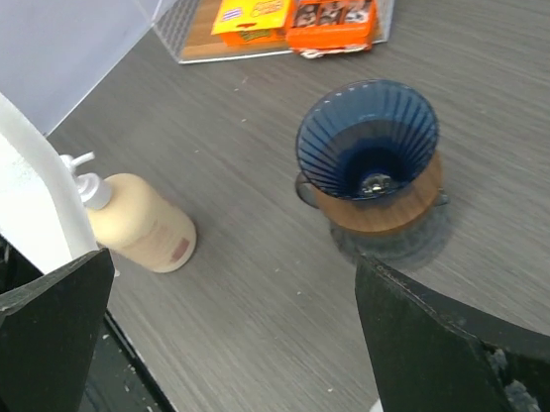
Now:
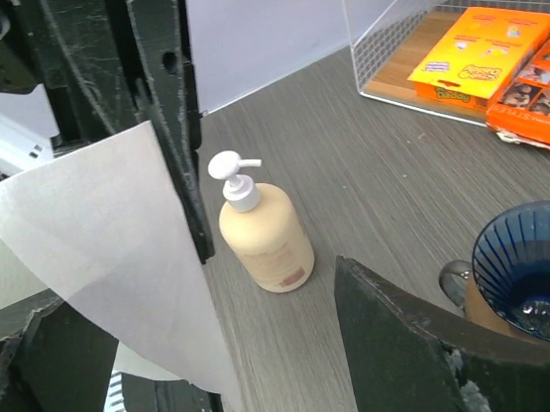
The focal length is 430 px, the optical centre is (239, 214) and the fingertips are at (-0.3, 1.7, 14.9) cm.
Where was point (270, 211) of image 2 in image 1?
[128, 198]
